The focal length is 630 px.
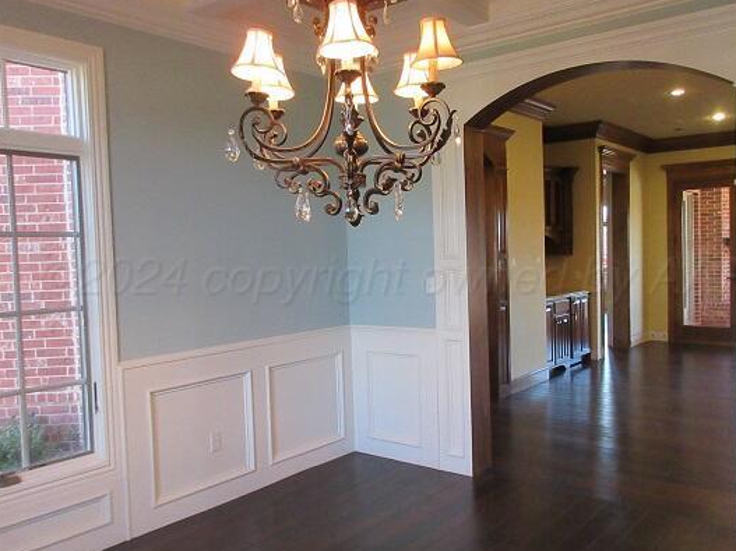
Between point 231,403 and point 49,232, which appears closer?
point 49,232

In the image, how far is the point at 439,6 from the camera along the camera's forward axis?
3.45 meters

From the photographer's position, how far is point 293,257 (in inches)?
167

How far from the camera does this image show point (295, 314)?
4.27 metres

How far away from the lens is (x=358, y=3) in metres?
2.10

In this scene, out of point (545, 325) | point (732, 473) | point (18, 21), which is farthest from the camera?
point (545, 325)

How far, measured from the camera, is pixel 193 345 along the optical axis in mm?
3669

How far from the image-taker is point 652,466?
4.07 metres

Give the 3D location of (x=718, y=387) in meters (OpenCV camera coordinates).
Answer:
(3.48, 1.11, 6.13)

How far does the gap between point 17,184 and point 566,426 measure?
4149mm

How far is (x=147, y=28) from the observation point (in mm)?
3444

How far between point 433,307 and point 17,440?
244 centimetres

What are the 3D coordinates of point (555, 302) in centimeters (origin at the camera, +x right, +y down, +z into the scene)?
(207, 29, 692)

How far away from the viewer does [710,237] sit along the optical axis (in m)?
8.61

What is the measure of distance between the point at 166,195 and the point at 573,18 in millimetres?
2435

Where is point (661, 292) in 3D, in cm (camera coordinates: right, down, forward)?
(427, 24, 903)

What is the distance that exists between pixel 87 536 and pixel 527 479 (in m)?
2.52

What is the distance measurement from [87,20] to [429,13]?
183cm

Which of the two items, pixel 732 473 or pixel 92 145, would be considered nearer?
pixel 92 145

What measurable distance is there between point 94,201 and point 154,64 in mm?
845

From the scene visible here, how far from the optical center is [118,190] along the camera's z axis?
3328 millimetres

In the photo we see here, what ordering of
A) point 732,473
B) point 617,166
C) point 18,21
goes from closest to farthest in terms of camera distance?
point 18,21, point 732,473, point 617,166

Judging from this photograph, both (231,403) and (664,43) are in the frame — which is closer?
(664,43)
